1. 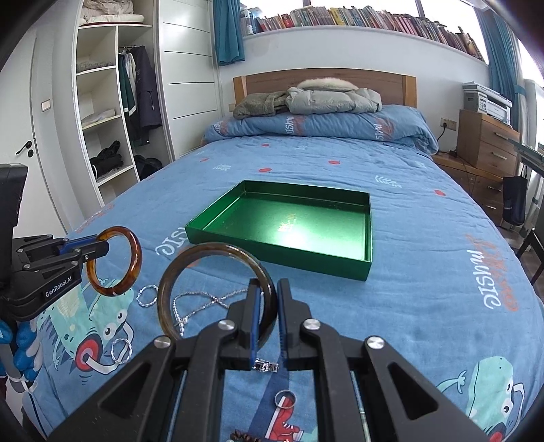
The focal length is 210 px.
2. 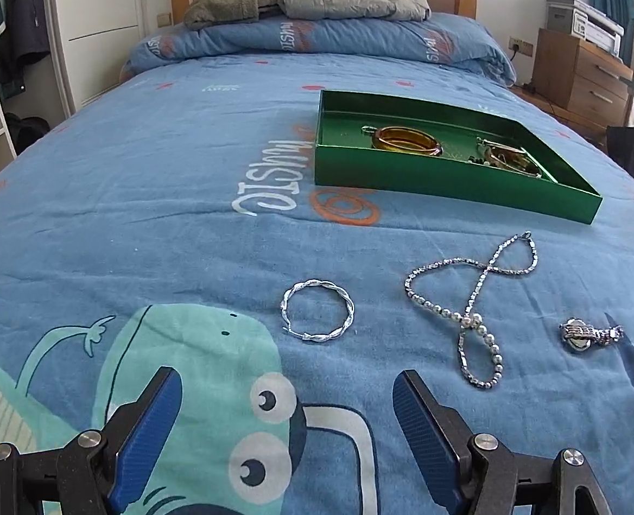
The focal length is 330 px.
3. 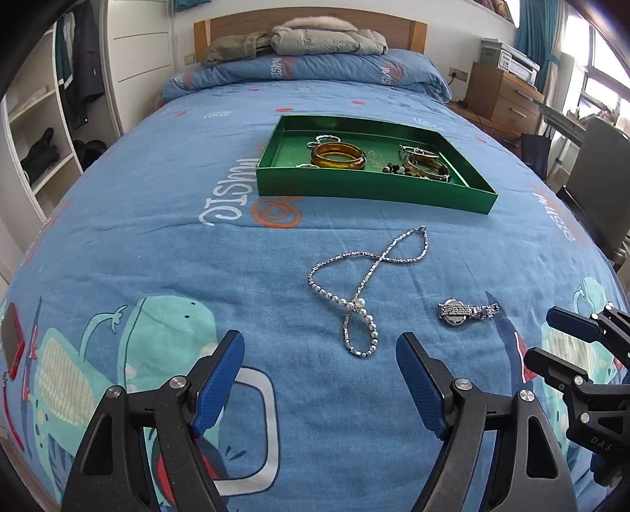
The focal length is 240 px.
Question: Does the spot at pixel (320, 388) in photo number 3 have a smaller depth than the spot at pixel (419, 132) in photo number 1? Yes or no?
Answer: Yes

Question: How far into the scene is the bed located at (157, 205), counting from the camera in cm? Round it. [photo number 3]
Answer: 25 centimeters

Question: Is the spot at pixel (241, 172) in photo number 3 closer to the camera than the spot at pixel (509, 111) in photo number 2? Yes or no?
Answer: Yes

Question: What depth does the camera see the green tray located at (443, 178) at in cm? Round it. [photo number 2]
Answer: 26 centimeters

